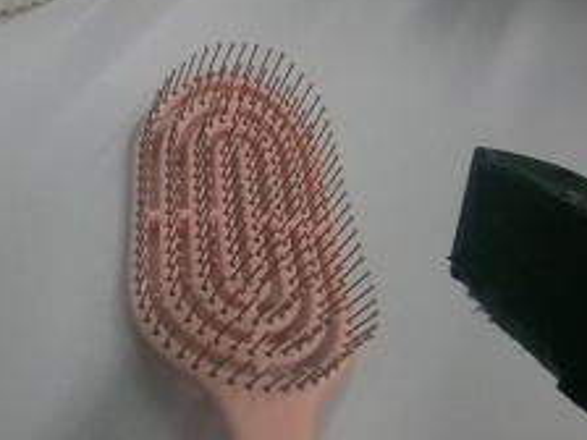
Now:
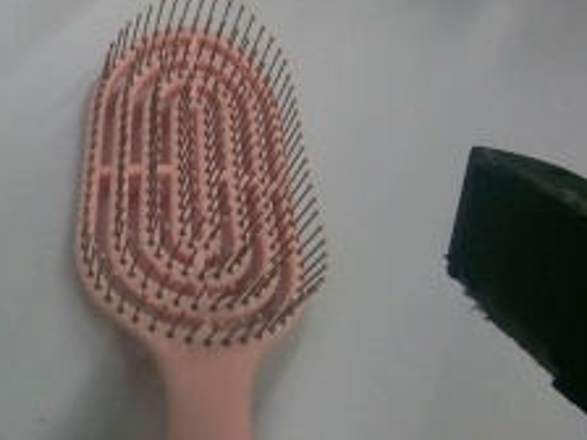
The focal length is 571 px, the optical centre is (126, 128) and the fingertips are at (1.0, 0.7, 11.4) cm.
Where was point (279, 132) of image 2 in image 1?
[320, 177]
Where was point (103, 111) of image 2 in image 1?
[149, 154]
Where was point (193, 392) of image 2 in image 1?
[256, 436]
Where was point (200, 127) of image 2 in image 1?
[243, 171]
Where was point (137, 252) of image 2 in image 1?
[191, 297]
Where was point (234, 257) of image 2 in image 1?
[284, 302]
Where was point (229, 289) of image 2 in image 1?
[282, 334]
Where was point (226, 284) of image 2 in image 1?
[279, 329]
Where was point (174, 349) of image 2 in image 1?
[235, 395]
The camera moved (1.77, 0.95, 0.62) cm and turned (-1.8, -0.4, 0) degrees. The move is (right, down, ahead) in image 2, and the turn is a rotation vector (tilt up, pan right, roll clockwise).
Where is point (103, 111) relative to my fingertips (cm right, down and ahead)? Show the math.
In image 1: (149, 154)
Lens distortion: small
With the camera's turn undone = (149, 154) rotated by (1.8, 0.4, 0) degrees = (153, 136)
Shift in x = 153 - 103 = 50 px
Pixels from centre = 153 - 126 = 27 px
Depth = (focal length * move right - pixels from centre * move ahead) / shift = (571 * 1.77 - 27 * 0.62) / 50 = (1010.67 - 16.74) / 50 = 993.93 / 50 = 19.9 cm
Right of the camera = (x - centre x) * depth / focal length = (103 - 126) * 19.9 / 571 = -0.8 cm
Down from the camera = (y - centre y) * depth / focal length = (111 - 128) * 19.9 / 571 = -0.6 cm
From the fingertips = (right, down, depth) - fingertips = (-0.8, -0.6, 19.9) - (1.0, 0.7, 11.4) = (-1.8, -1.3, 8.5) cm
Would the fingertips close on that exact spot? no
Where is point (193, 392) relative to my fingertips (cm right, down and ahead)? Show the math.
In image 1: (256, 436)
Lens distortion: small
With the camera's turn undone = (256, 436) rotated by (1.8, 0.4, 0) degrees = (258, 414)
Shift in x = 258 - 193 = 65 px
Pixels from centre = 258 - 126 = 132 px
Depth = (focal length * move right - pixels from centre * move ahead) / shift = (571 * 1.77 - 132 * 0.62) / 65 = (1010.67 - 81.84) / 65 = 928.83 / 65 = 14.3 cm
Right of the camera = (x - centre x) * depth / focal length = (193 - 126) * 14.3 / 571 = 1.7 cm
Down from the camera = (y - centre y) * depth / focal length = (392 - 128) * 14.3 / 571 = 6.6 cm
From the fingertips = (right, down, depth) - fingertips = (1.7, 6.6, 14.3) - (1.0, 0.7, 11.4) = (0.7, 5.9, 2.9) cm
Would the fingertips close on that exact spot? no
